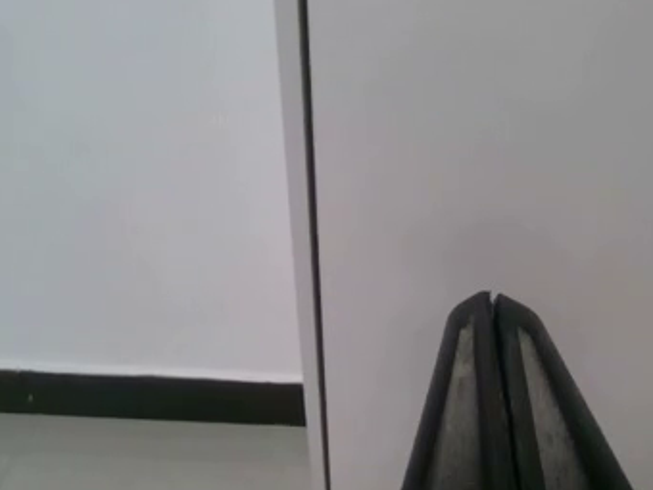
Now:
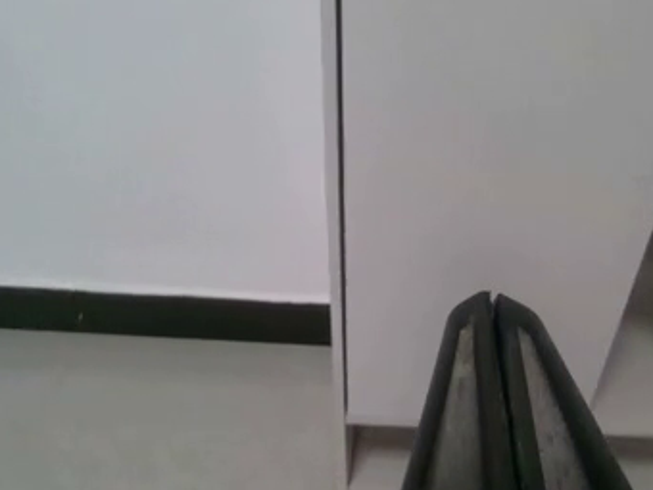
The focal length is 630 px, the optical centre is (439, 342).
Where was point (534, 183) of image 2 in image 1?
[573, 318]
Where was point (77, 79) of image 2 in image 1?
[8, 139]
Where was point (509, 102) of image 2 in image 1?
[544, 224]
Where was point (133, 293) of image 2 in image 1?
[89, 372]
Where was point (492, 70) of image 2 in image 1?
[521, 183]
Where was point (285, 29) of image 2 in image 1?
[256, 82]
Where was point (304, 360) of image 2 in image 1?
[288, 447]
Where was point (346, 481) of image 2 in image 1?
out of view
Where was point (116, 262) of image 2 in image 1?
[68, 340]
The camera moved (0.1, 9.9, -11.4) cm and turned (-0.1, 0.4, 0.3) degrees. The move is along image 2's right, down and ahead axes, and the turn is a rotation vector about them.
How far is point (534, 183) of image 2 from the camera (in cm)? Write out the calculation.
Same point in image 1: (573, 318)
Lens distortion: small
With the camera's turn undone = (573, 318) rotated by (0.1, -0.4, -0.3) degrees = (568, 316)
Disparity in y = 316 - 183 = 133 px
Pixels from centre = 316 - 342 = -26 px
Depth = (focal length × move down - pixels from centre × move ahead) / disparity = (630 × 9.9 - (-26) × (-11.4)) / 133 = (6237 - 296.4) / 133 = 5940.6 / 133 = 44.7 cm
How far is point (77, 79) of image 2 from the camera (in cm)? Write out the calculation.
Same point in image 1: (8, 139)
Lens distortion: small
With the camera's turn undone = (8, 139) rotated by (0.1, -0.4, -0.3) degrees = (0, 139)
Disparity in x = 0 - 77 = -77 px
Pixels from centre = 0 - 439 = -439 px
Depth = (focal length × move right - pixels from centre × move ahead) / disparity = (630 × 0.1 - (-439) × (-11.4)) / (-77) = (63 - 5004.6) / (-77) = -4941.6 / (-77) = 64.2 cm
